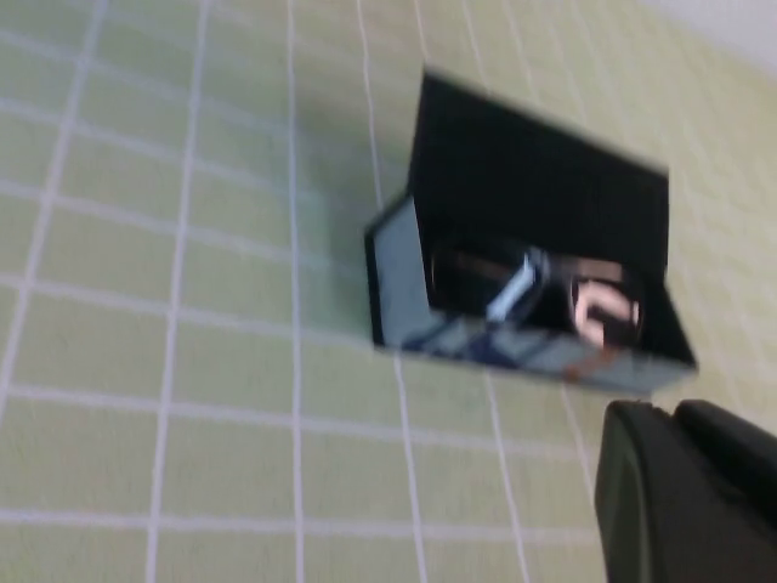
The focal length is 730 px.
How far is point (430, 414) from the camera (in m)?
0.293
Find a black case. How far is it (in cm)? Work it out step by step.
Position in the image: (498, 173)
Edges: (517, 368), (565, 131)
Span in the image = sqrt((565 - 517)^2 + (368 - 131)^2) = 242 px
Real span: about 11.8 cm
Distance from the camera = focal length * real span / span in the image = 730 * 11.8 / 242 = 35.6 cm
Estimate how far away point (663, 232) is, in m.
0.378
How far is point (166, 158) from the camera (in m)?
0.309
